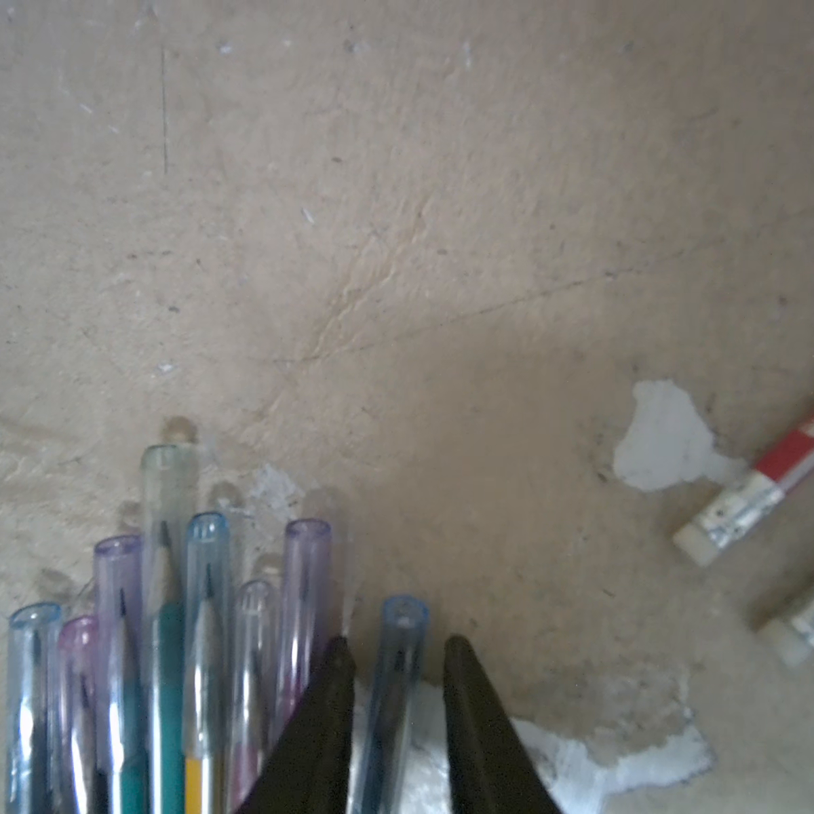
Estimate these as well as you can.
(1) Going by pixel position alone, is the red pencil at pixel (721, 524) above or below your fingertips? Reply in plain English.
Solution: The red pencil at pixel (721, 524) appears above the fingertips in the image.
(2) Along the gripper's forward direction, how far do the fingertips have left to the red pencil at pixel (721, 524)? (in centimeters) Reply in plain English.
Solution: Looking down the gripper's axis, the fingertips are behind the red pencil at pixel (721, 524) by 0.8 centimeters.
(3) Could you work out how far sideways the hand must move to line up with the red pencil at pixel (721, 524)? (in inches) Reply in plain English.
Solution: The side-to-side move that centers the gripper on the red pencil at pixel (721, 524) is 2.5 inches to the right.
